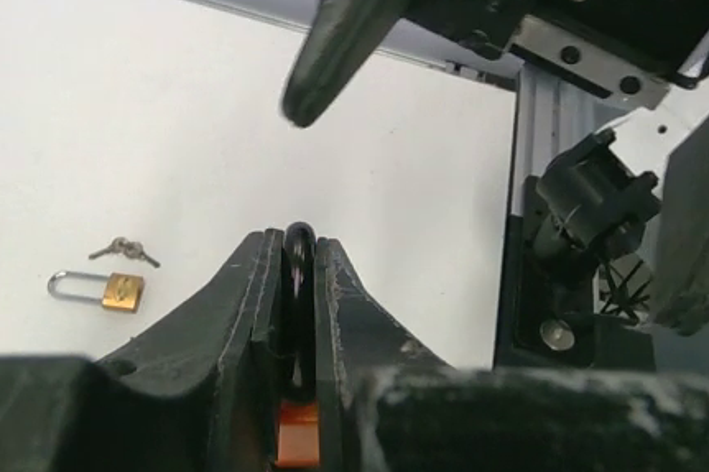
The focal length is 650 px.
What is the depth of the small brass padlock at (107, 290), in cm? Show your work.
Actual size: about 7.8 cm
Edge pixels: (48, 284), (141, 294)
Size in the image = sqrt((141 - 48)^2 + (294 - 284)^2) = 94 px
Depth = focal length * actual size / size in the image = 650 * 7.8 / 94 = 53.9 cm
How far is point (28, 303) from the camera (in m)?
0.510
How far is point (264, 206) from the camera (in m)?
0.605
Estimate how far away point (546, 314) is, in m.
0.571
